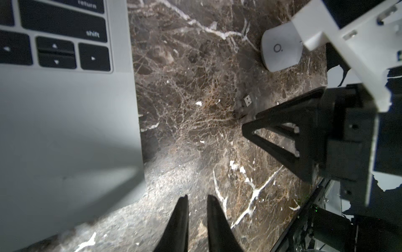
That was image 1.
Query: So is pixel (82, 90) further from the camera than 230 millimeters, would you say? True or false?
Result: False
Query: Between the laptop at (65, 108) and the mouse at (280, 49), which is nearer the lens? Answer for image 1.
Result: The laptop
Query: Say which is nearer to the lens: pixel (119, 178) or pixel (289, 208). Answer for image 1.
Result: Pixel (119, 178)
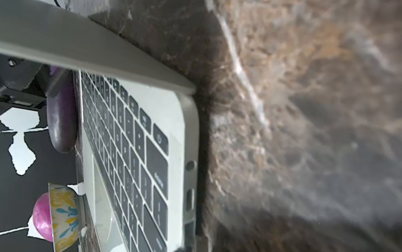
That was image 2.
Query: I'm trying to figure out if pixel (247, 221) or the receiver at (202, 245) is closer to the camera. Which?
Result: Pixel (247, 221)
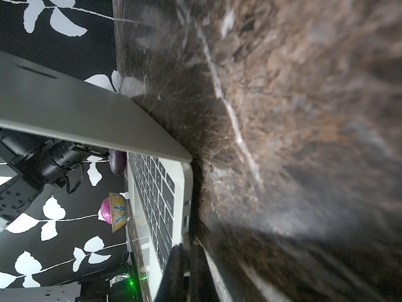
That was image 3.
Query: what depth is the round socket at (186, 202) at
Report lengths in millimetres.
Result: 103 millimeters
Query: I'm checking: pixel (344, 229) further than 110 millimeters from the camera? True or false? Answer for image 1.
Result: True
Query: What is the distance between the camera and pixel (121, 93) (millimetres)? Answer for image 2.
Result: 181 millimeters
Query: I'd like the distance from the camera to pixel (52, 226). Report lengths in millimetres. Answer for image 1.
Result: 86 millimeters
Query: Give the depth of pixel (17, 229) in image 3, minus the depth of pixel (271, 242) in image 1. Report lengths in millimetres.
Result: 273 millimeters
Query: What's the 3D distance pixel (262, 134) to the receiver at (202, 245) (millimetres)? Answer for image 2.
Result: 57 millimeters
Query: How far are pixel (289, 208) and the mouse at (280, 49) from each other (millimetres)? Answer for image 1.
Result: 287 millimeters
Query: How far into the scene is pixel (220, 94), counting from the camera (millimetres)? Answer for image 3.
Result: 80 millimeters
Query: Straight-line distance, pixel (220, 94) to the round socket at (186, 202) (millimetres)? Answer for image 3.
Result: 61 millimeters
